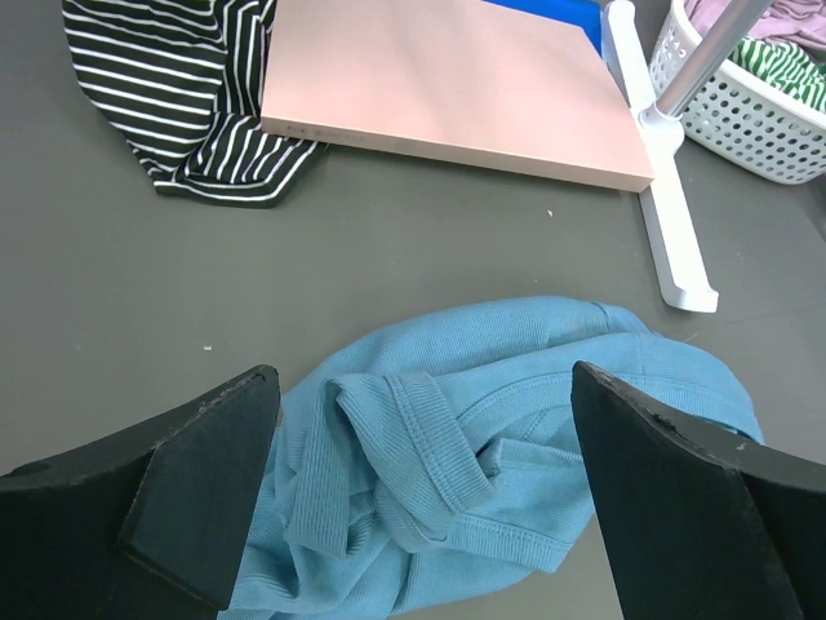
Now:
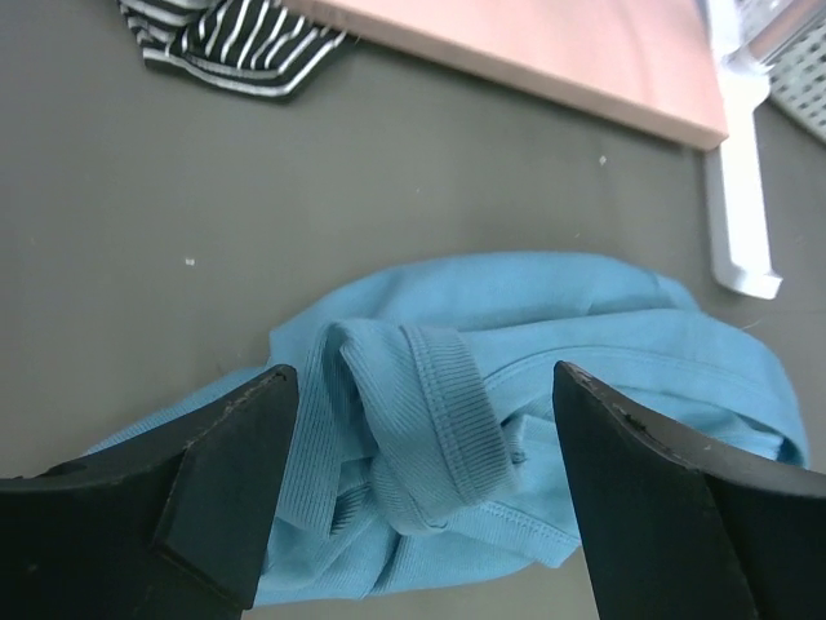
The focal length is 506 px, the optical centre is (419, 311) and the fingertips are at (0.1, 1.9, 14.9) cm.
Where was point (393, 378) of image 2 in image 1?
[381, 417]
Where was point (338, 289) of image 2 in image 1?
[333, 355]
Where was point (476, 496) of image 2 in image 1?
[465, 510]
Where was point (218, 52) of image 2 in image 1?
[214, 173]
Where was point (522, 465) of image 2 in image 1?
[504, 482]
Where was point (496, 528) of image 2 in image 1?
[493, 543]
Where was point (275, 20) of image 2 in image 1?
[258, 142]
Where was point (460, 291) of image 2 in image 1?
[434, 342]
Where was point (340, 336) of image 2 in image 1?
[335, 389]
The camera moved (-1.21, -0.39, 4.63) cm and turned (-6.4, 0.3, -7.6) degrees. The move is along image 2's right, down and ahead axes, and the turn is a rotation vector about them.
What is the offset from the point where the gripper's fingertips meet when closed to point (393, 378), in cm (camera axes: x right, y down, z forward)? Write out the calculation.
In image 1: (381, 417)
Lens distortion: small
Corrected for the turn = (381, 417) rotated by (6.4, -0.3, 7.6) degrees = (369, 353)
Parallax in y = 353 - 378 = -25 px
Pixels from centre = 353 - 311 = 42 px
Depth = (focal length * move down - pixels from centre * move ahead) / parallax = (506 * (-0.39) - 42 * 4.63) / (-25) = (-197.34 - 194.46) / (-25) = -391.8 / (-25) = 15.7 cm
Right of the camera = (x - centre x) * depth / focal length = (393 - 419) * 15.7 / 506 = -0.8 cm
Down from the camera = (y - centre y) * depth / focal length = (378 - 311) * 15.7 / 506 = 2.1 cm
Offset = (right, down, depth) - fingertips = (-0.8, 2.1, 15.7) - (0.1, 1.9, 14.9) = (-0.9, 0.2, 0.8) cm
Is that point where the fingertips would close? yes
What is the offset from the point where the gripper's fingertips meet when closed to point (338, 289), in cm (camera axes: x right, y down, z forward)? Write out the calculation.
In image 1: (333, 355)
Lens distortion: small
Corrected for the turn = (333, 355) rotated by (6.4, -0.3, 7.6) degrees = (329, 287)
Parallax in x = 329 - 338 = -9 px, too small to triangulate
Depth ~ 24.6 cm
Right of the camera = (x - centre x) * depth / focal length = (338 - 419) * 24.6 / 506 = -3.9 cm
Down from the camera = (y - centre y) * depth / focal length = (289 - 311) * 24.6 / 506 = -1.1 cm
Offset = (right, down, depth) - fingertips = (-3.9, -1.1, 24.6) - (0.1, 1.9, 14.9) = (-4.0, -3.0, 9.7) cm
Is that point where the fingertips would close? no
